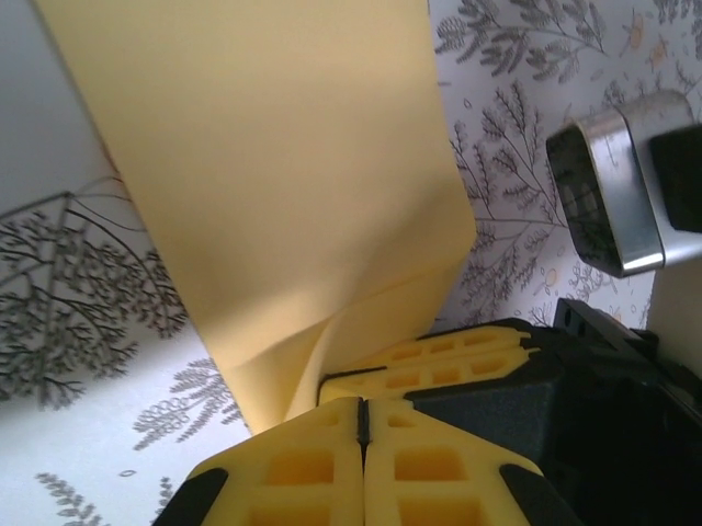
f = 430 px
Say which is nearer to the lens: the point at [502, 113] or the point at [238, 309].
the point at [238, 309]
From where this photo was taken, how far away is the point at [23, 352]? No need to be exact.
4 inches
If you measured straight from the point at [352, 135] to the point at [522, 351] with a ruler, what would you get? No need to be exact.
3 inches
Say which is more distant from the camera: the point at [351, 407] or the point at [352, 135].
the point at [352, 135]
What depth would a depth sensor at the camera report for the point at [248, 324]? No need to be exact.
5 inches
